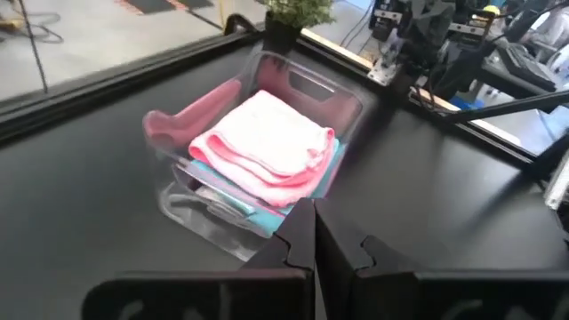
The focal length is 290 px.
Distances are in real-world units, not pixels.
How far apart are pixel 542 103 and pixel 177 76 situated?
720 millimetres

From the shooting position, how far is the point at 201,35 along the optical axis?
2607 millimetres

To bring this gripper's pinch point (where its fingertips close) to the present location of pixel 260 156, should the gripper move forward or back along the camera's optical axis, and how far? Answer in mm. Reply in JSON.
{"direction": "forward", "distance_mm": 213}

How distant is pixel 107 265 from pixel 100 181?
9.9 cm

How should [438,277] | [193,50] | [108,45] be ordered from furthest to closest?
1. [108,45]
2. [193,50]
3. [438,277]

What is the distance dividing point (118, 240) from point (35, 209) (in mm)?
82

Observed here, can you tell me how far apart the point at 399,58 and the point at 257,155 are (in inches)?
20.11

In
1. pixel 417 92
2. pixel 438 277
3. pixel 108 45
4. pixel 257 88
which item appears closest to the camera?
pixel 438 277

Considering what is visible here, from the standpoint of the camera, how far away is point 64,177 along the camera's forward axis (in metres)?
0.30

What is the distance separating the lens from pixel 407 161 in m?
0.52

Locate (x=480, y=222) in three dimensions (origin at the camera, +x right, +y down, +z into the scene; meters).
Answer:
(0.311, 0.096, 0.458)

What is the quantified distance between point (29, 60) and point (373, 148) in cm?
212.1

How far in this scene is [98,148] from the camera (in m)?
0.34

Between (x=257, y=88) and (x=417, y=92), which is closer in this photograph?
(x=257, y=88)

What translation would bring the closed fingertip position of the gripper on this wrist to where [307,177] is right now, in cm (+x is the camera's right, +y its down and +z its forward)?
(1.2, -0.3, 21.2)

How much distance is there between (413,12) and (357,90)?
256 millimetres

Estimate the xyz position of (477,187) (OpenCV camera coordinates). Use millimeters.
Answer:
(357, 45, 533)

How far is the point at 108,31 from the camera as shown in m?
2.16

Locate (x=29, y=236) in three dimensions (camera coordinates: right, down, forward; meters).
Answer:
(-0.225, 0.065, 0.249)

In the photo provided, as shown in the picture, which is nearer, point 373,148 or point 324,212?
point 324,212

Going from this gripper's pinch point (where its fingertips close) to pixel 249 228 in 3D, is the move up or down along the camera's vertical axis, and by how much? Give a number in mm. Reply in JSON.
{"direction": "down", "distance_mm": 49}

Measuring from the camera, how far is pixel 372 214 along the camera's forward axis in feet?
1.30

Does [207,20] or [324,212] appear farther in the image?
[207,20]

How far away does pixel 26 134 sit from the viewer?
1.048 ft

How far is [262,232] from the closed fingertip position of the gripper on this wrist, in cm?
20.0

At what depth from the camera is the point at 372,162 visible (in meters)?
0.49

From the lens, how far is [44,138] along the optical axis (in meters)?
0.32
